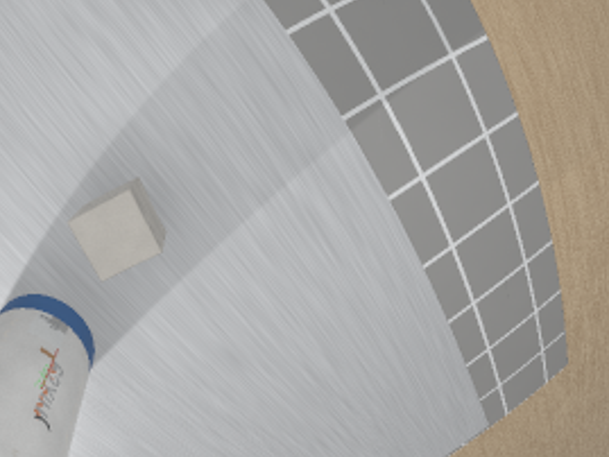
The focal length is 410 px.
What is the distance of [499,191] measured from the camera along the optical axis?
21.6 cm

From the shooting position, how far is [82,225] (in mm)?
137

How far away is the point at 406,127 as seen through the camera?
0.19 metres

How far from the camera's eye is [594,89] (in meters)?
1.24

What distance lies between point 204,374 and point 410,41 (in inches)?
7.86

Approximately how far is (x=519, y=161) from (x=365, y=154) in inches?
3.91

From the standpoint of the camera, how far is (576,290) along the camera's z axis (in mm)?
1528

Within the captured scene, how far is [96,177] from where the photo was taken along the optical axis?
0.16 metres

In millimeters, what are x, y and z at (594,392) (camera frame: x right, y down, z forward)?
(1819, 900, 1912)

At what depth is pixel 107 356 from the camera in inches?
7.25

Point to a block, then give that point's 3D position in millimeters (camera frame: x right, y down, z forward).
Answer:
(118, 229), at (-69, -1, 142)

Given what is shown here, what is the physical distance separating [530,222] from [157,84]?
0.22 m

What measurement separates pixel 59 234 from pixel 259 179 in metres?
0.09

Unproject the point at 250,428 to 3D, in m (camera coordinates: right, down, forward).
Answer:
(-0.032, 0.120, 0.222)

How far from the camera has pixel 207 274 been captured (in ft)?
0.61
